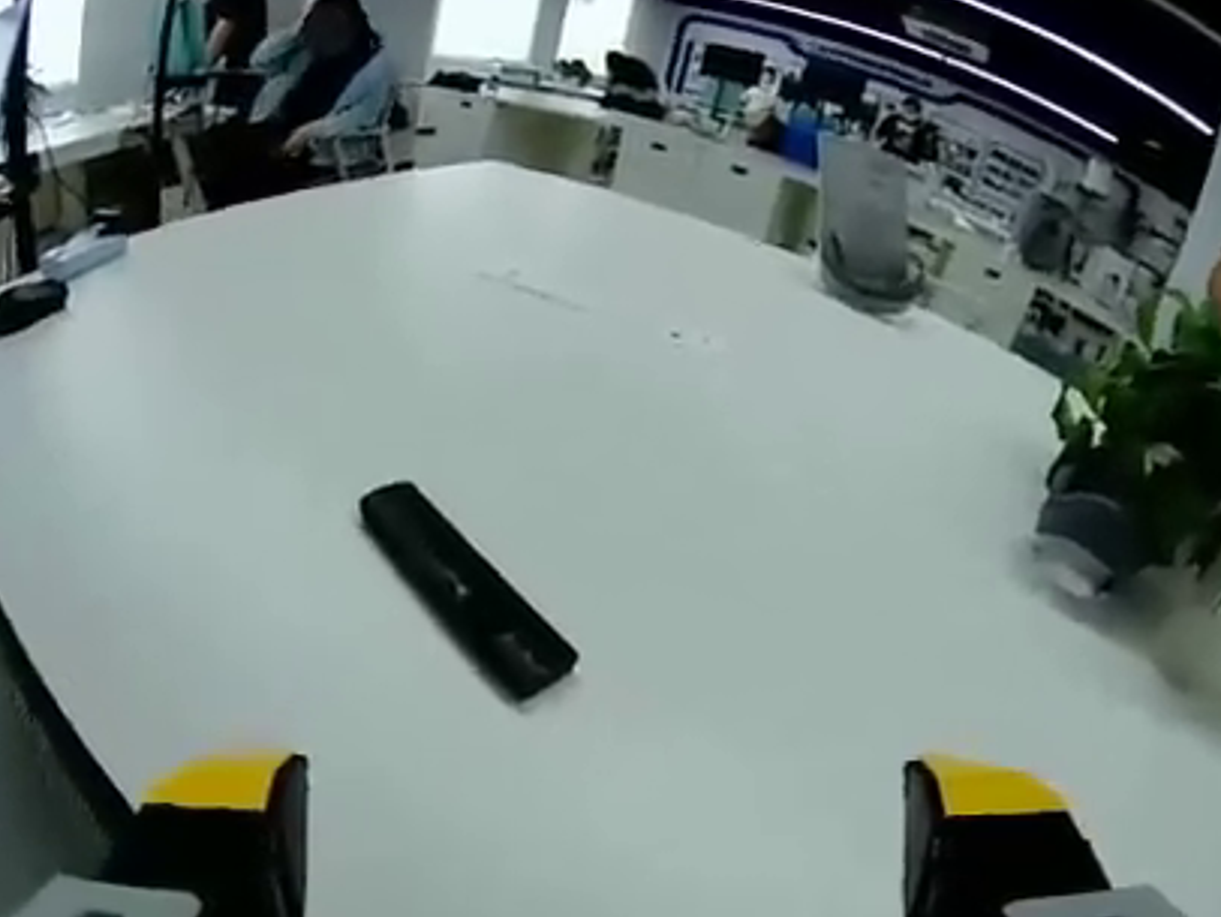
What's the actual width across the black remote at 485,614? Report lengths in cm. Close to 3.9 cm.
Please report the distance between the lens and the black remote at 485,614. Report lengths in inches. It's 11.7 in away.
